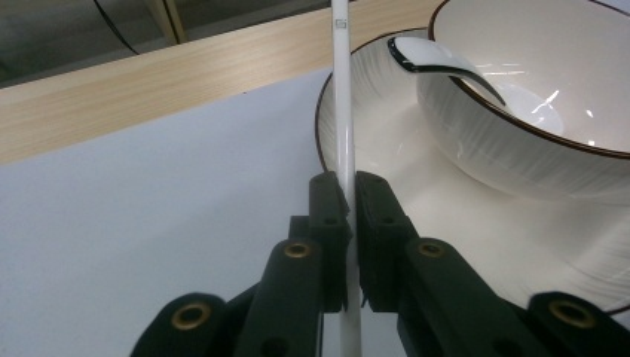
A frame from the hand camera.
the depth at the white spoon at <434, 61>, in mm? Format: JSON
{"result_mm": 105}

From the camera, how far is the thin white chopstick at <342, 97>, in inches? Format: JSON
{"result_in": 3.9}

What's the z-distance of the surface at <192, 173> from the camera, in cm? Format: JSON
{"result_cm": 17.7}

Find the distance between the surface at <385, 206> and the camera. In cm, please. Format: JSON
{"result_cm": 8.2}

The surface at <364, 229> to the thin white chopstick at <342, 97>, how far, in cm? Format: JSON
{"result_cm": 4.2}

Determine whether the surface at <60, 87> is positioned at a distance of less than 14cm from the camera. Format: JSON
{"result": false}

